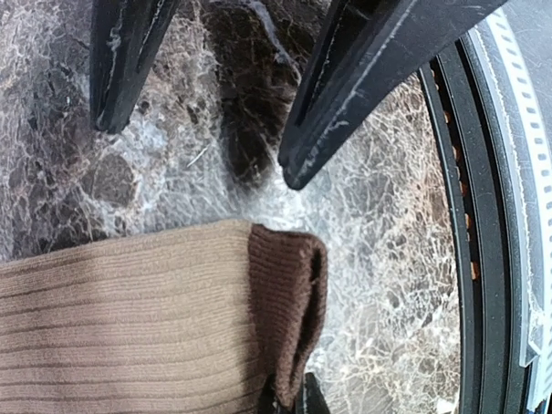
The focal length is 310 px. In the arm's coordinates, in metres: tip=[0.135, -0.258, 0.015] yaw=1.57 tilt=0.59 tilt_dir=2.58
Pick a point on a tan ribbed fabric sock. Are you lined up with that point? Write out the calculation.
Tan ribbed fabric sock: pixel (155, 335)
Going straight down, the gripper lands at: (286, 379)
Error right in the image ≈ -0.042 m
Error up in the image ≈ 0.021 m
Image right, in the arm's axes = (cos(yaw), sin(yaw)) = (cos(1.57), sin(1.57)) = (0.001, 1.000)
Image up, in the arm's axes = (-sin(yaw), cos(yaw)) = (-1.000, 0.001)
Move = error right × image right + error up × image up = -0.042 × (0.001, 1.000) + 0.021 × (-1.000, 0.001) = (-0.021, -0.042) m
Goal = tip + move = (0.135, -0.258) + (-0.021, -0.042) = (0.114, -0.300) m
Length of the move = √((-0.021)² + (-0.042)²) = 0.047 m
Lined up (within 0.02 m)? 0.047 ≥ 0.02, so no
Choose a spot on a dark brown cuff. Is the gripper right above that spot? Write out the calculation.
Dark brown cuff: pixel (286, 260)
Going straight down, the gripper lands at: (286, 379)
Error right in the image ≈ -0.007 m
Error up in the image ≈ 0.043 m
Image right, in the arm's axes = (cos(yaw), sin(yaw)) = (cos(1.57), sin(1.57)) = (0.001, 1.000)
Image up, in the arm's axes = (-sin(yaw), cos(yaw)) = (-1.000, 0.001)
Move = error right × image right + error up × image up = -0.007 × (0.001, 1.000) + 0.043 × (-1.000, 0.001) = (-0.043, -0.007) m
Goal = tip + move = (0.135, -0.258) + (-0.043, -0.007) = (0.092, -0.265) m
Length of the move = √((-0.043)² + (-0.007)²) = 0.044 m
Lined up (within 0.02 m)? 0.044 ≥ 0.02, so no
